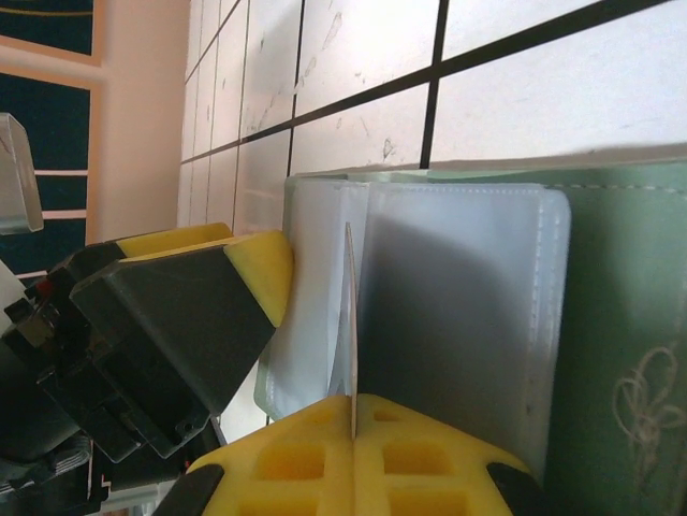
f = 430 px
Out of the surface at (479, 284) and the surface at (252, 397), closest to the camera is the surface at (479, 284).
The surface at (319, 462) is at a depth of 7.1 centimetres.
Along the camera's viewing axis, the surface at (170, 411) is 14.1 centimetres out.
